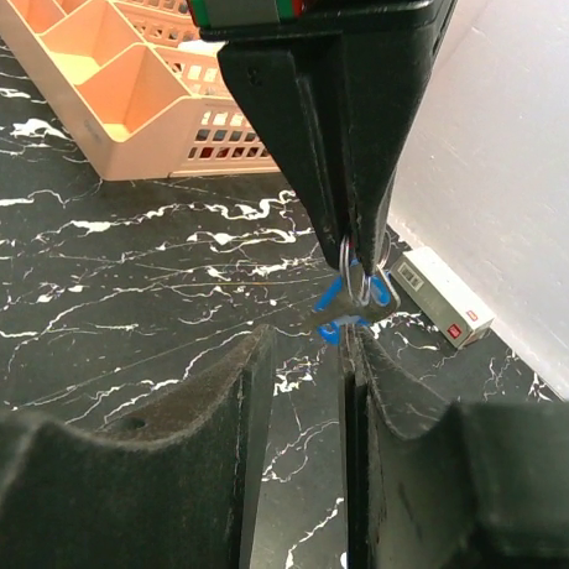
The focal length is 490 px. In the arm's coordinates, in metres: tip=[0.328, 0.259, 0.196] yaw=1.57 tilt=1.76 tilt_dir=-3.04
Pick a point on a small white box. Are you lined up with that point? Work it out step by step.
Small white box: pixel (437, 290)
Going straight down, the gripper lands at: (149, 556)
Offset right in the picture ≈ 0.215 m
Offset up in the picture ≈ 0.286 m
Picture right, in the arm's axes = (cos(yaw), sin(yaw)) = (cos(1.57), sin(1.57)) = (0.001, 1.000)
Picture up, in the arm's axes = (-sin(yaw), cos(yaw)) = (-1.000, 0.001)
Move = offset right × picture right + offset up × picture up = 0.215 × (0.001, 1.000) + 0.286 × (-1.000, 0.001) = (-0.286, 0.215) m
New position = tip + move = (0.328, 0.259) + (-0.286, 0.215) = (0.042, 0.474) m
Distance to move = √((-0.286)² + 0.215²) = 0.358 m
Lined up (within 0.02 m)? 0.358 ≥ 0.02, so no
